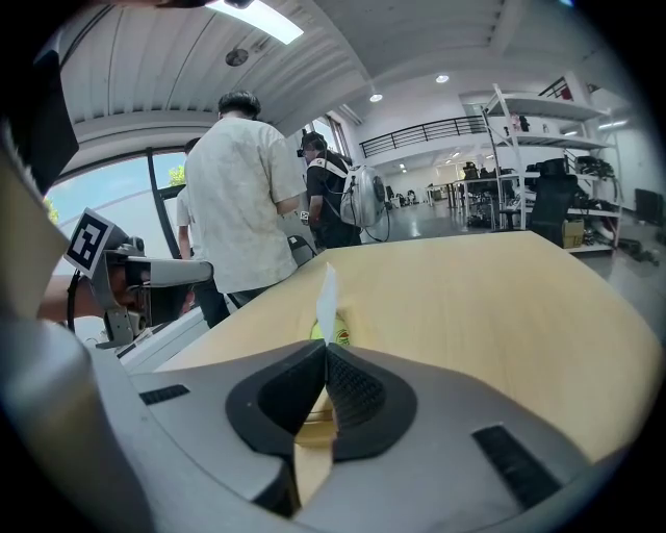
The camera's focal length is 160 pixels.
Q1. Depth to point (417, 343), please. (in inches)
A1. About 8.2 in.

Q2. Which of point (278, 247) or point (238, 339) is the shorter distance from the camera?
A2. point (238, 339)

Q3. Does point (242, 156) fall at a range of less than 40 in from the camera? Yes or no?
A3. yes

